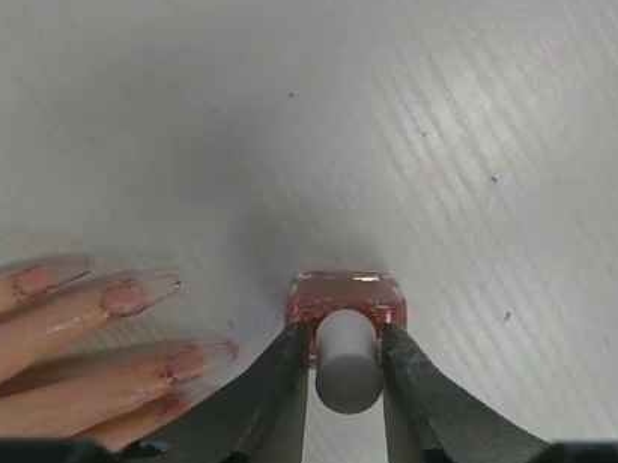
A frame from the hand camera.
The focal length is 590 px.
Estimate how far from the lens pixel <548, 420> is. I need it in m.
Roughly 0.199 m from the viewpoint.

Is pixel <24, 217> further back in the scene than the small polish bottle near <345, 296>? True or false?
True

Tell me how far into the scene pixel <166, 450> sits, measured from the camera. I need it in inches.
I'd say 2.8 in.

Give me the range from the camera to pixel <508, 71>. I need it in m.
0.180 m, roughly.

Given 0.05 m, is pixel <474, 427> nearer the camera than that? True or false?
False

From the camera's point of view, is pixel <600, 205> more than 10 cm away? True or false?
True

